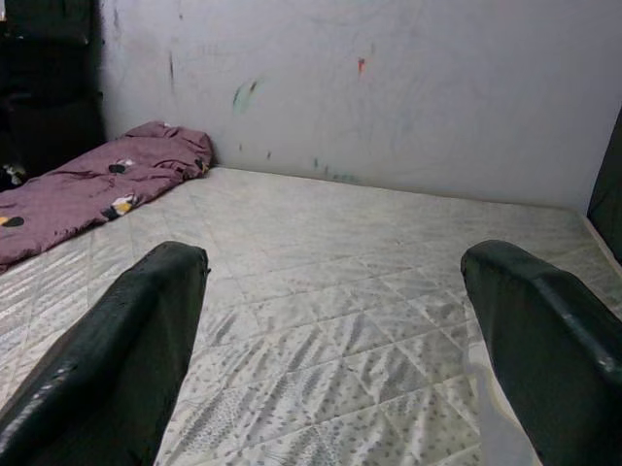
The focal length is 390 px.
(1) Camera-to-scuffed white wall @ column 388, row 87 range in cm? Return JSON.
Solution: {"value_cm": 118.6}
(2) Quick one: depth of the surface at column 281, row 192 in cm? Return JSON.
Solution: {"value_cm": 125.2}
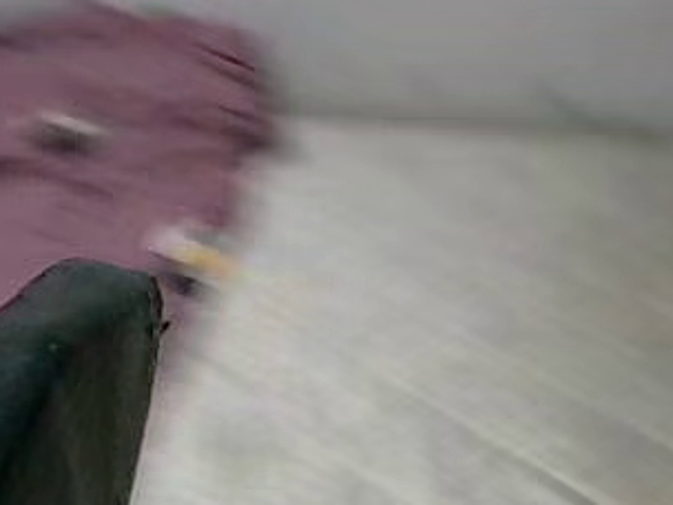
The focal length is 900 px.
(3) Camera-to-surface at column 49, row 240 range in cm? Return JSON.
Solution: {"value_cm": 86.9}
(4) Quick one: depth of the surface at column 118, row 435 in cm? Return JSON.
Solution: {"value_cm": 9.1}
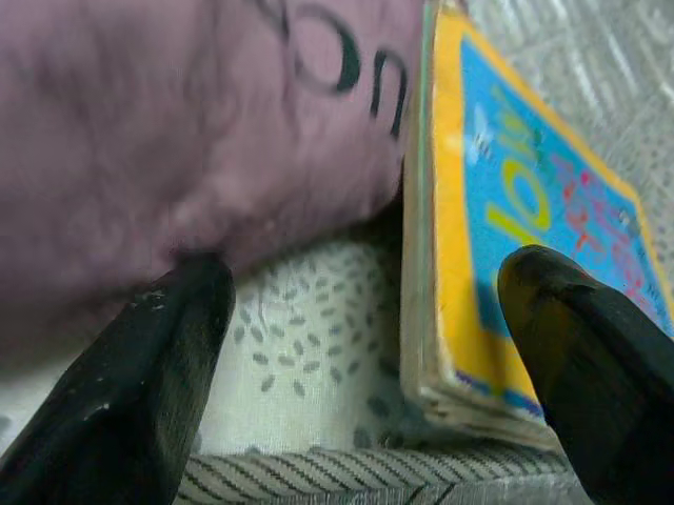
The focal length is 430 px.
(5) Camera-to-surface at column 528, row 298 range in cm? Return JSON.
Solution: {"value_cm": 8.7}
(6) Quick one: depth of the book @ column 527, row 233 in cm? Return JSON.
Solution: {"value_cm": 15.0}
